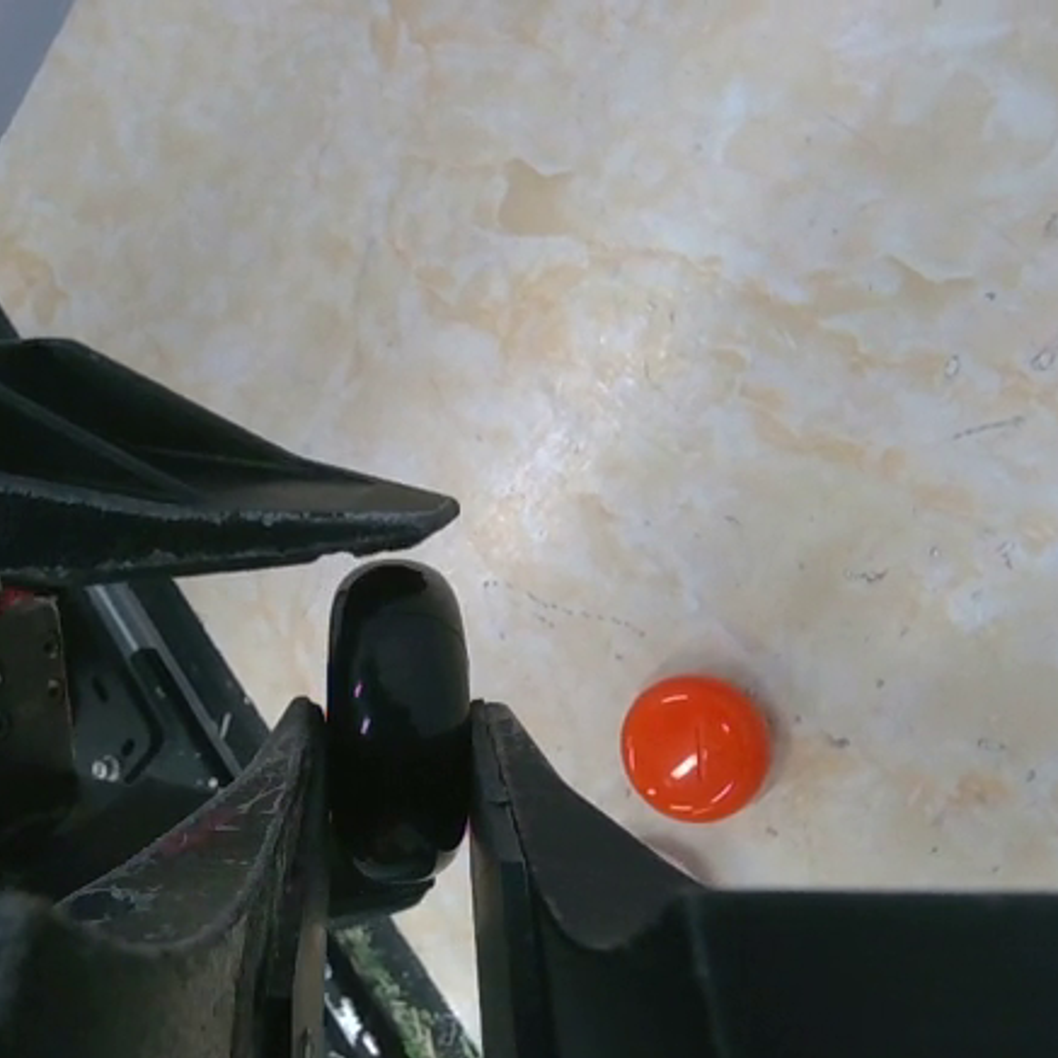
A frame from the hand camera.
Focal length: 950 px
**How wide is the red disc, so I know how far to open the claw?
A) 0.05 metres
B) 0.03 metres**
A

